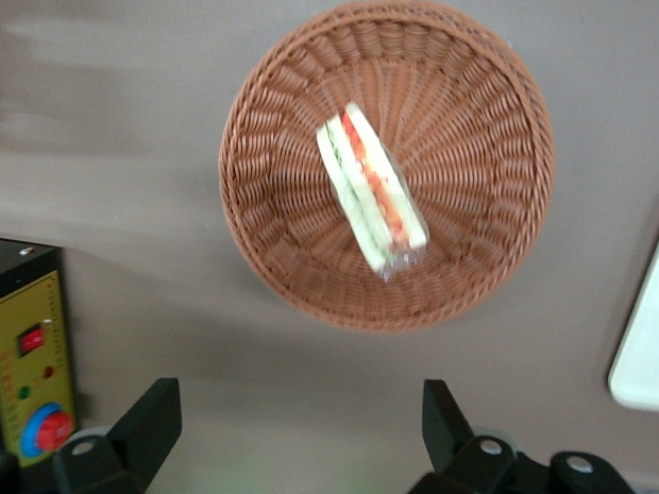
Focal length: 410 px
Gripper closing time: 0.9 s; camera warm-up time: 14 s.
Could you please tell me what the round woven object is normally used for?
It is normally used for holding or serving items such as food.
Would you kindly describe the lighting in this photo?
Soft indoor light with gentle shadows
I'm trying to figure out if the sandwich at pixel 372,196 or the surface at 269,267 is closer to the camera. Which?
The sandwich at pixel 372,196.
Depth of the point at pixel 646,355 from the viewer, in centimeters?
45.4 centimeters.
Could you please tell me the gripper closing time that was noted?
The gripper closing time was noted as 0.9 s.
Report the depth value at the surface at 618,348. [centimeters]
45.6 centimeters.
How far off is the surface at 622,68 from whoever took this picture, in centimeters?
36.9 centimeters.
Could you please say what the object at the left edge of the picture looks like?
A yellow and black control box
